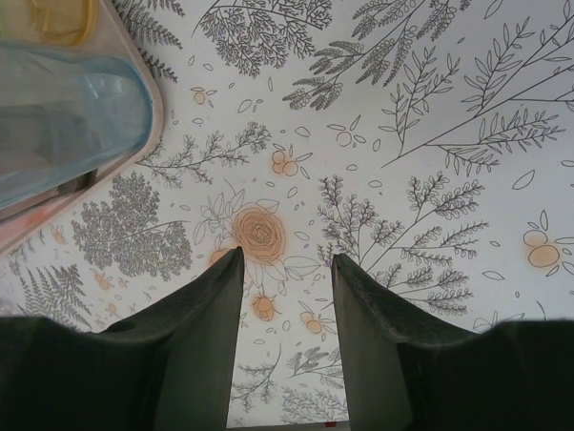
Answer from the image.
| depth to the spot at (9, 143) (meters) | 0.173 |
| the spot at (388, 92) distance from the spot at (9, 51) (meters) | 0.176 |
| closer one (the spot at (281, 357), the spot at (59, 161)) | spot at (59, 161) |
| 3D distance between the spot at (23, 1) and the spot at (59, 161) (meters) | 0.145 |
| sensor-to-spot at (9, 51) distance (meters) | 0.169 |
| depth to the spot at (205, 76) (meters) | 0.223 |
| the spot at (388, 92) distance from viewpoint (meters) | 0.183 |
